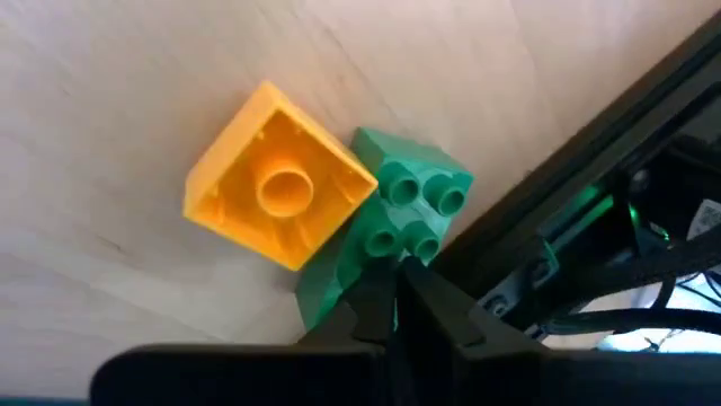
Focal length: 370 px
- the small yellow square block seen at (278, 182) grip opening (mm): 35
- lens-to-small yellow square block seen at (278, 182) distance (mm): 84
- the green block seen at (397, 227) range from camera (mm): 97
